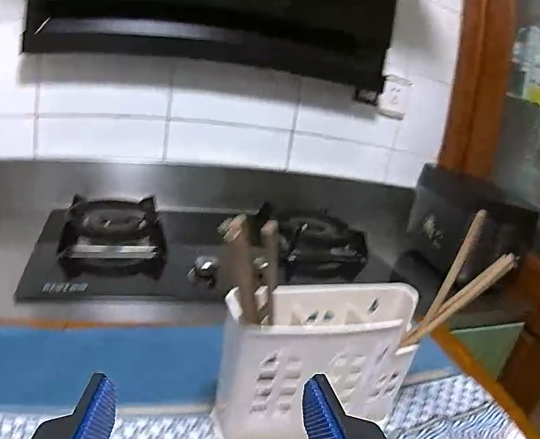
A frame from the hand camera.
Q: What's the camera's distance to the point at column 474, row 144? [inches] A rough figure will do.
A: The camera is 46 in from the point at column 474, row 144.
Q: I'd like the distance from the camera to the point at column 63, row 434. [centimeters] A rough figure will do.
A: Roughly 7 cm.
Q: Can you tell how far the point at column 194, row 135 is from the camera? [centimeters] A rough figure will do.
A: 101 cm, roughly.
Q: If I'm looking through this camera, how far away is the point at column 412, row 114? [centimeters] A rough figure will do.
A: The point at column 412, row 114 sits about 118 cm away.
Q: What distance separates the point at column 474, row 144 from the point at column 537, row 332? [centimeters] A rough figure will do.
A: Roughly 58 cm.
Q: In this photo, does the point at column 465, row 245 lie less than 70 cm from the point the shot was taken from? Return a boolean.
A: true
